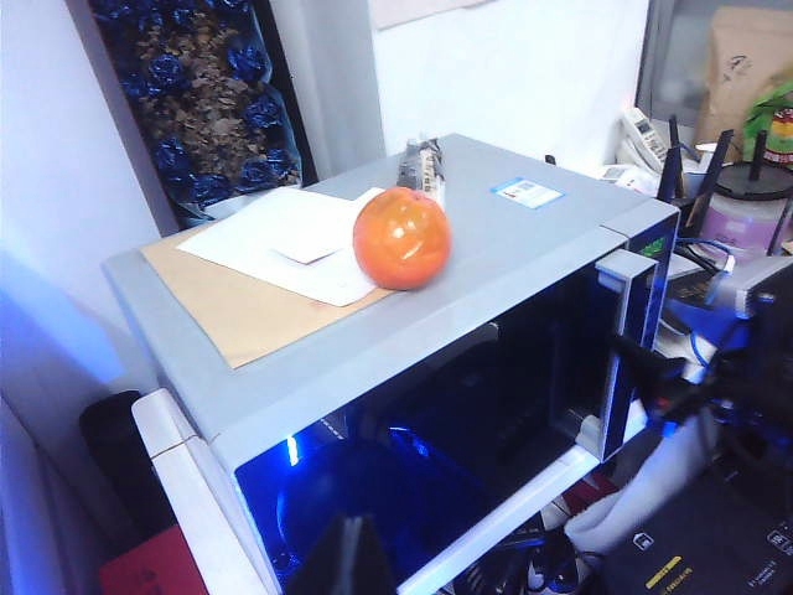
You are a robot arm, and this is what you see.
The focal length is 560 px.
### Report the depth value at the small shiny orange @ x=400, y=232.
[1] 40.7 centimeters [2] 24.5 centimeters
1

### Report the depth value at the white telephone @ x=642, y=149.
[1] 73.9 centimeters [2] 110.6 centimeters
2

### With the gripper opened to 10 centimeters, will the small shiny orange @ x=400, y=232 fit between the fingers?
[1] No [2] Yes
2

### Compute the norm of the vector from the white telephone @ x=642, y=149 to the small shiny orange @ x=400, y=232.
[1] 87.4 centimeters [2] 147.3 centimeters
1

